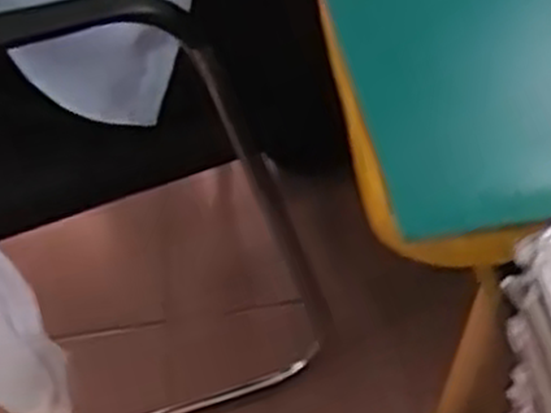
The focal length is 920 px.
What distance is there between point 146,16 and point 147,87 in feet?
0.481

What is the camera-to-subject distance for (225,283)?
134.6 centimetres

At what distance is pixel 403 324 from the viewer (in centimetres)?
118.7

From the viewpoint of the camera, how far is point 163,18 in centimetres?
83.9

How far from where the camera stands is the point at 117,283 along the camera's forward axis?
52.84 inches

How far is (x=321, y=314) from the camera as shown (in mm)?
1251

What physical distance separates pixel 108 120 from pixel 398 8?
34.2 centimetres

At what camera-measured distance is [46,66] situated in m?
0.890

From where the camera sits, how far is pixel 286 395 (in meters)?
1.216

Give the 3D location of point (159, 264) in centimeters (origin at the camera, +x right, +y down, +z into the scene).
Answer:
(-16.8, 8.4, 134.1)

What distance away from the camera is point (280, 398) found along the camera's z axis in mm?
1217

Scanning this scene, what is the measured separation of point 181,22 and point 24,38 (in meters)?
0.139

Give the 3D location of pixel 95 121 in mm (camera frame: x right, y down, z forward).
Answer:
(-187, -89, 966)

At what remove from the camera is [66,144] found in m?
0.972

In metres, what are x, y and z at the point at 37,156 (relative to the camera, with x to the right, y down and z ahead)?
(-0.248, -0.052, 0.971)
